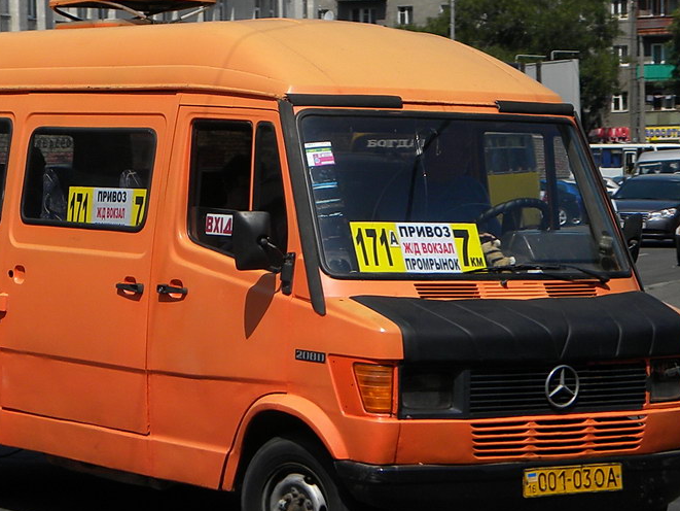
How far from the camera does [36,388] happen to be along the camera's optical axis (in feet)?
26.6

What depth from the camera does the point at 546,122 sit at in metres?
7.75

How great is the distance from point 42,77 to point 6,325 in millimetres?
1284

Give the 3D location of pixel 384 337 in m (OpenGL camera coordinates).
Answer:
(0.17, -0.32, -6.38)

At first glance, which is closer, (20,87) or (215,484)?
(215,484)

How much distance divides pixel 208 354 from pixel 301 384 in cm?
64

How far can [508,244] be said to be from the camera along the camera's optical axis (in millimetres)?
7262

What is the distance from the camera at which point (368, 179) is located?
7065mm

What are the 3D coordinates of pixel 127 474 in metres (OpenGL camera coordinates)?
(-1.01, -1.03, -7.68)

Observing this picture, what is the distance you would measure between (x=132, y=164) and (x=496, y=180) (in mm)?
1734

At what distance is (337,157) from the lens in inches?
277

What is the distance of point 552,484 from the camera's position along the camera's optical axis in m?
6.65

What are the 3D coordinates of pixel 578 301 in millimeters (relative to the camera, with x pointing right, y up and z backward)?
(1025, -197, -7043)

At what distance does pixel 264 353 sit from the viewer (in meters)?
6.91

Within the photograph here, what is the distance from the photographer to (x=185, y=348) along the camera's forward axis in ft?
24.0

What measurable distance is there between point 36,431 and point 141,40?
2019 mm

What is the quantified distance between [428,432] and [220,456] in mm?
1122

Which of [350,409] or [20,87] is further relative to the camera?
[20,87]

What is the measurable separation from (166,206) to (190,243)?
0.78 ft

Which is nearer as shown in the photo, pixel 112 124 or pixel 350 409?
pixel 350 409

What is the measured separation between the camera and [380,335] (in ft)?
20.9
